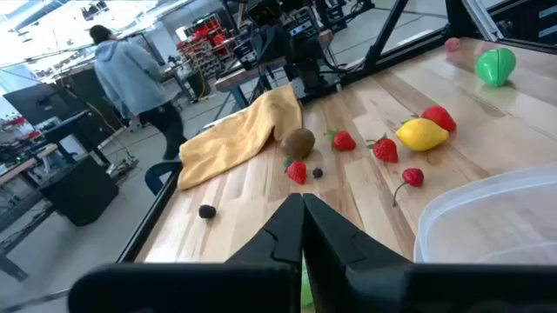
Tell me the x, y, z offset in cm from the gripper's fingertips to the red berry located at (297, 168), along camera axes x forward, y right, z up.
(32.2, 1.5, 0.5)
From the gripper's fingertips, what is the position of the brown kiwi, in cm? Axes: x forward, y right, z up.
(37.6, 1.8, 4.5)
